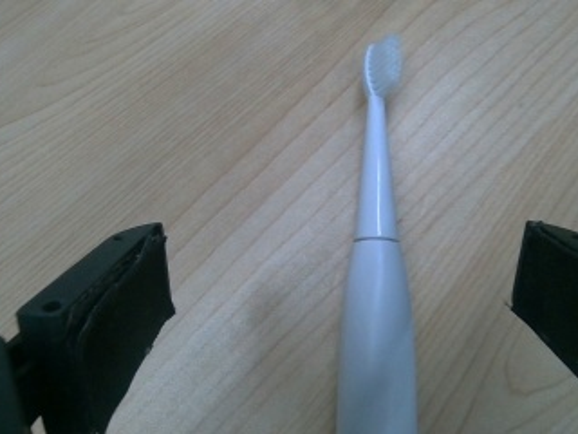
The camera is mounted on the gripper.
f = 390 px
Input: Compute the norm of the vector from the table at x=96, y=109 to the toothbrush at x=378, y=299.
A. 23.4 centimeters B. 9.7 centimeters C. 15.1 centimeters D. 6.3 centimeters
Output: C. 15.1 centimeters
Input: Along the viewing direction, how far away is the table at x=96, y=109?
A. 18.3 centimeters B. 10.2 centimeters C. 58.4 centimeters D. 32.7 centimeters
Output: A. 18.3 centimeters
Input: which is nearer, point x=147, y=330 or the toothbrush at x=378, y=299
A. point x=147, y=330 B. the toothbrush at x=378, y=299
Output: A. point x=147, y=330
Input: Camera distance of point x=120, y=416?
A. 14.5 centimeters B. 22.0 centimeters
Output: A. 14.5 centimeters
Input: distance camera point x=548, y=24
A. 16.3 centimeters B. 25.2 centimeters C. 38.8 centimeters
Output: A. 16.3 centimeters
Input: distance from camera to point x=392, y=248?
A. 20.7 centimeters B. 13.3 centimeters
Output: B. 13.3 centimeters
